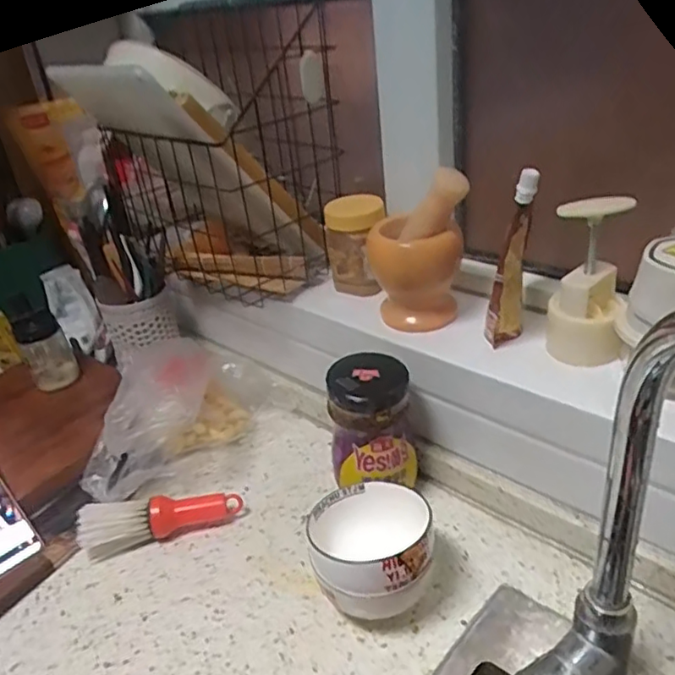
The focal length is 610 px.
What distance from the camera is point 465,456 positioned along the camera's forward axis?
2.124ft

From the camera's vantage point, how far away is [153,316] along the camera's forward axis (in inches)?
32.55

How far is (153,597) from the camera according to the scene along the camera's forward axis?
1.899ft

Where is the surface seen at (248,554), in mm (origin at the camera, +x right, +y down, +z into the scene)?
(-90, 218, 611)

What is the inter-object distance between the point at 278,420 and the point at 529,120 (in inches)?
18.80

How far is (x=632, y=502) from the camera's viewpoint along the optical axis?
0.370 meters

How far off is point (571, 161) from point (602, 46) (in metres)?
0.131

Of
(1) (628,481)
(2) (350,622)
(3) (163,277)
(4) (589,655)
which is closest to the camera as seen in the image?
(1) (628,481)

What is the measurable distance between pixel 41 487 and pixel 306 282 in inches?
15.52

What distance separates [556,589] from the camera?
0.544m

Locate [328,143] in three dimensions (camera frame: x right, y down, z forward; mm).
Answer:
(-11, -248, 778)

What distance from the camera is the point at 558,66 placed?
703 mm

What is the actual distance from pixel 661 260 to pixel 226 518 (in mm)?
483

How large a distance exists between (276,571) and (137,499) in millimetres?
184

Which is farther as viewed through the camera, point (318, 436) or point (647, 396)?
point (318, 436)

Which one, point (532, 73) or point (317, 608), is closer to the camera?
point (317, 608)

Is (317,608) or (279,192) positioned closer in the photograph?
(317,608)

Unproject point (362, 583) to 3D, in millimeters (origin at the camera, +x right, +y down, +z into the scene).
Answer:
(20, 194, 480)

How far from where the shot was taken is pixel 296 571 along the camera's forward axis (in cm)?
59.0

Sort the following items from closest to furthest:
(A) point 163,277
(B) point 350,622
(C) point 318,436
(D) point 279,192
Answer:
(B) point 350,622 → (D) point 279,192 → (C) point 318,436 → (A) point 163,277

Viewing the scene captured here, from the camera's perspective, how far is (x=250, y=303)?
76.8cm

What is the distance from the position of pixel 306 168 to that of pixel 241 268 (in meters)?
0.149

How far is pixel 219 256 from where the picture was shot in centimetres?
79.3
